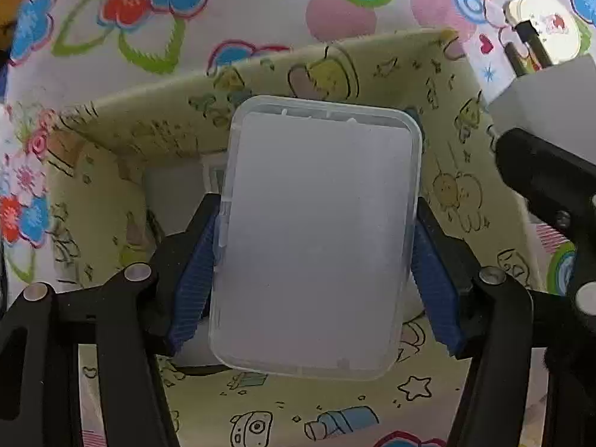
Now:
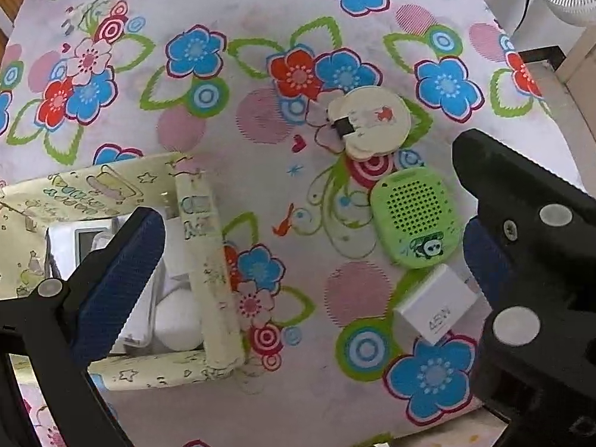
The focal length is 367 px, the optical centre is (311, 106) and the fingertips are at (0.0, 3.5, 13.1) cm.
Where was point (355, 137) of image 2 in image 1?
[541, 42]
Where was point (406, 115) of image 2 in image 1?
[573, 26]
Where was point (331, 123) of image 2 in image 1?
[513, 25]
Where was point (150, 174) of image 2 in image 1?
[395, 62]
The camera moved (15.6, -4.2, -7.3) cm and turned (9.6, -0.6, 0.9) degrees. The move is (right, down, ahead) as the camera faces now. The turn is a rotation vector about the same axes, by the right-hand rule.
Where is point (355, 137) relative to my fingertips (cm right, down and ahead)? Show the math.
Match in image 1: (541, 42)
Lens distortion: too large to triangulate
Depth by eye ≈ 34.0 cm
Right of the camera = (x - centre x) · depth / focal length = (355 - 311) · 34.0 / 367 = 4.1 cm
Down from the camera = (y - centre y) · depth / focal length = (137 - 106) · 34.0 / 367 = 2.9 cm
From the fingertips = (right, down, depth) - fingertips = (4.1, 2.9, 34.0) - (0.0, 3.5, 13.1) = (4.1, -0.6, 20.9) cm
If I closed now, would that point be between the fingertips? no
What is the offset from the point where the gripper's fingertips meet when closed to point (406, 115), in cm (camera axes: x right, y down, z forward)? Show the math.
Match in image 1: (573, 26)
Lens distortion: too large to triangulate
Depth by eye ≈ 35.3 cm
Right of the camera ≈ 9.4 cm
Down from the camera ≈ 0.8 cm
From the fingertips = (right, down, depth) - fingertips = (9.4, 0.8, 35.3) - (0.0, 3.5, 13.1) = (9.4, -2.7, 22.2) cm
If I closed now, would that point be between the fingertips? no
